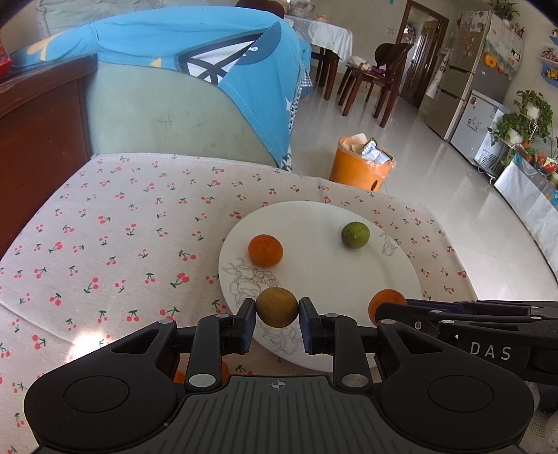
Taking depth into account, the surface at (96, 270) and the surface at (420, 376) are 257 mm apart.
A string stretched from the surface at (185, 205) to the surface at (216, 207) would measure 38 mm.
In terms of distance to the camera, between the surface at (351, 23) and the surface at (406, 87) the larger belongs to the surface at (406, 87).
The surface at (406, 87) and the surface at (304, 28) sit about 3158 mm from each other.
